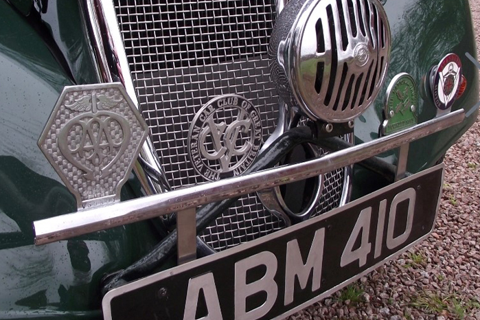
Question: Report the depth value at the red and white badge at <446, 81>. [cm]
Answer: 114.9 cm

Question: Is distance camera to the point at <91, 215> smaller than 120 cm?
Answer: Yes

Question: Which is closer to the camera if you compare the round enamel badge at <224, 137> and the chrome trim strip at <225, 185>?
Answer: The chrome trim strip

